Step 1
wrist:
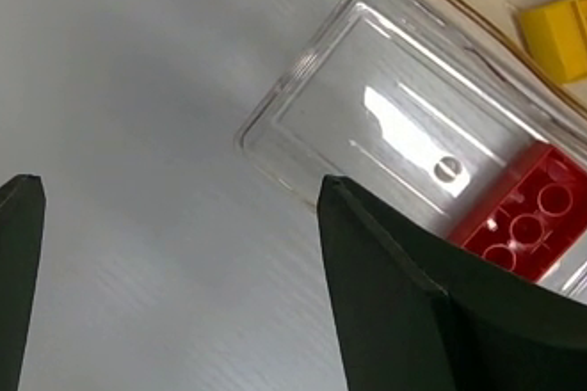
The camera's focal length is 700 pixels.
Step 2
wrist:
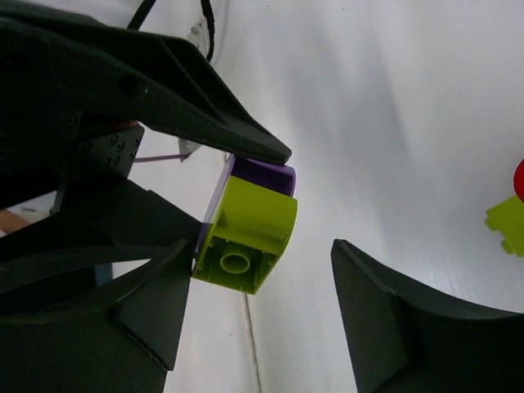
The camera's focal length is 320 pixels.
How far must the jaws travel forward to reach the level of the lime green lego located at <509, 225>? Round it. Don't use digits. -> One inch.
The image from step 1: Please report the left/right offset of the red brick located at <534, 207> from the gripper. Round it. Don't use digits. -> Right by five inches.
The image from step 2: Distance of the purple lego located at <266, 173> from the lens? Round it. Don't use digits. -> Six inches.
